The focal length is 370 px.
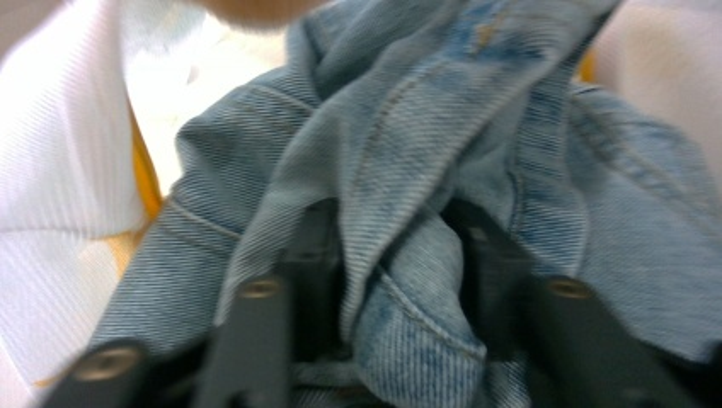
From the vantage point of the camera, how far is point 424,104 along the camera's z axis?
0.080 m

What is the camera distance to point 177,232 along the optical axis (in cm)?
9.5

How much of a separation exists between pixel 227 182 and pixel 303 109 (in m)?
0.029

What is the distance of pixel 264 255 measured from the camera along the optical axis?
0.295ft

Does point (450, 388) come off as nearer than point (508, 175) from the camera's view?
Yes

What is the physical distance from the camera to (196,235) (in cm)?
9.5

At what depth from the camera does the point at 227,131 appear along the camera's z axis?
0.321 feet

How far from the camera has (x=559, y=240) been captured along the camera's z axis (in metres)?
0.094

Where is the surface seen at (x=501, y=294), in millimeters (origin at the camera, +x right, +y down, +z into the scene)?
(27, 17, 69)

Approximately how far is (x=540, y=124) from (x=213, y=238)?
92 millimetres

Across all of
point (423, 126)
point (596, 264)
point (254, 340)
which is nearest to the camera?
point (254, 340)

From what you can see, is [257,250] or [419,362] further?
[257,250]

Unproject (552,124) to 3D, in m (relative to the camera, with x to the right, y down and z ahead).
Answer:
(0.053, -0.021, 0.100)

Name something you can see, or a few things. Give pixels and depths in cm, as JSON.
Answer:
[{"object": "denim garment", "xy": [475, 170], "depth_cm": 9.2}]

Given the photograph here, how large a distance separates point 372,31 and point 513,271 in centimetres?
7.0

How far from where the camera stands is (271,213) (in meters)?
0.090

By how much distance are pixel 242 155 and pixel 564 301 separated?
0.266 feet

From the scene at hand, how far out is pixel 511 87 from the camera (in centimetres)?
8.2
